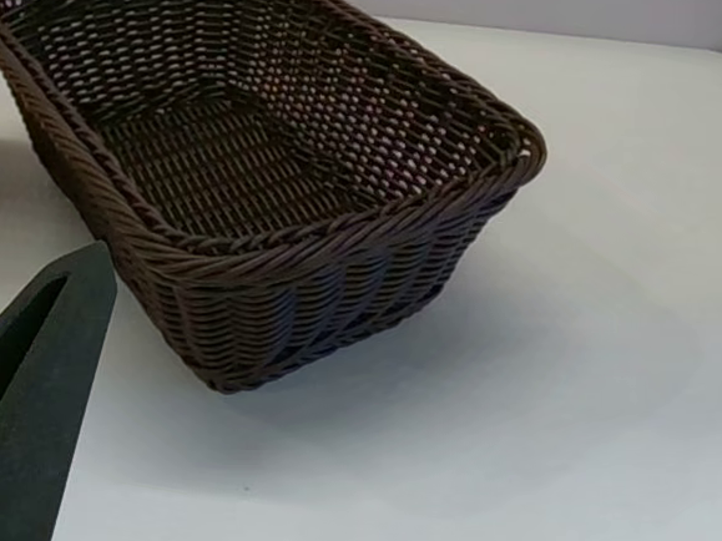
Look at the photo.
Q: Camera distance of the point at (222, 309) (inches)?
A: 14.3
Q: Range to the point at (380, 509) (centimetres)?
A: 37.2
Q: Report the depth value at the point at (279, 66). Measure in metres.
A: 0.599
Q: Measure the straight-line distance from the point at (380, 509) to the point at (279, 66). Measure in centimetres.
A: 35.3
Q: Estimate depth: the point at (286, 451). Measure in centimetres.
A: 39.4
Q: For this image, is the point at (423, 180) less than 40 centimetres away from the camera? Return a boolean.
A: false
